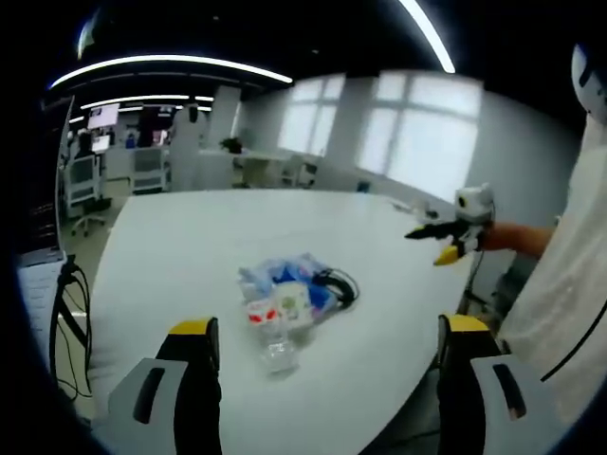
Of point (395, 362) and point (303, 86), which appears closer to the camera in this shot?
point (395, 362)

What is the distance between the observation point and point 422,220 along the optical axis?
1500 millimetres

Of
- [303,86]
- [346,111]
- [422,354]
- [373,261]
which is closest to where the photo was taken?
[422,354]

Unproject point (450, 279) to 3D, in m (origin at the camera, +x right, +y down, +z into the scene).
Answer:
(0.507, 0.180, 0.676)

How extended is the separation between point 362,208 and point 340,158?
214.7 cm

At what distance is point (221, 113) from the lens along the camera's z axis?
4.34m

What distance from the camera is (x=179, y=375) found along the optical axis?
0.140 ft

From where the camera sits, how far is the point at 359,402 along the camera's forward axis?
0.745 feet

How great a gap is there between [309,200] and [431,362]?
1061 mm

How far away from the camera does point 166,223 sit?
1.816ft

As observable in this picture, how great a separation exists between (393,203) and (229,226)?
158.8 centimetres

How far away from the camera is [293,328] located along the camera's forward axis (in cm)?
30.1

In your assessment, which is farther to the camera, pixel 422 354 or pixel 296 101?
pixel 296 101

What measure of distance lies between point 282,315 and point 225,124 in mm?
6012

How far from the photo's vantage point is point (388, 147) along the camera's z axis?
259.6 centimetres

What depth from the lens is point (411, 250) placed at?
2.800 ft

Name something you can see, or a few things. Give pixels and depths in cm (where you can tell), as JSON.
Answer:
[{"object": "black cable coil", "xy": [339, 284]}, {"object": "white table", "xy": [190, 237], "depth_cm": 52.6}]

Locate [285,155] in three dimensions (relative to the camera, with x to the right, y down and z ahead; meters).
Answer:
(-0.718, -1.445, 3.500)
